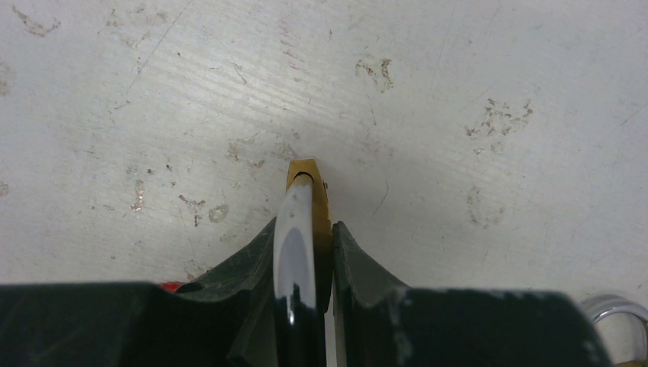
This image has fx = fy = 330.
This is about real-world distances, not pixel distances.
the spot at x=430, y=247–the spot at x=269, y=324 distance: 12.4 cm
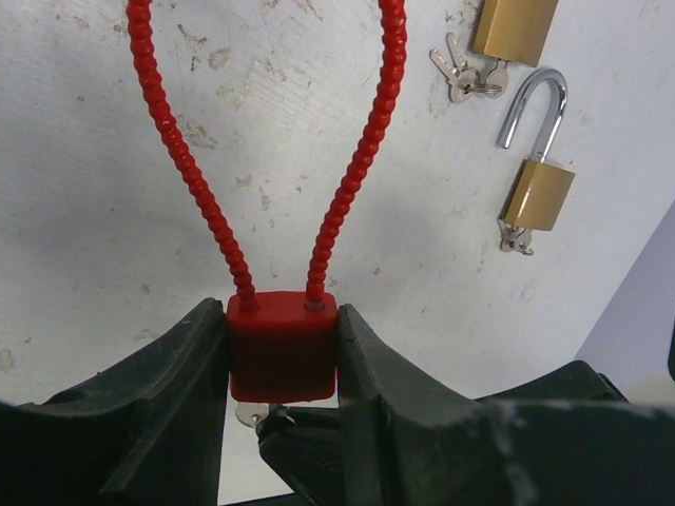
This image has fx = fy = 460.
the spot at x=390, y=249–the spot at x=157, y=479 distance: 24.8 cm
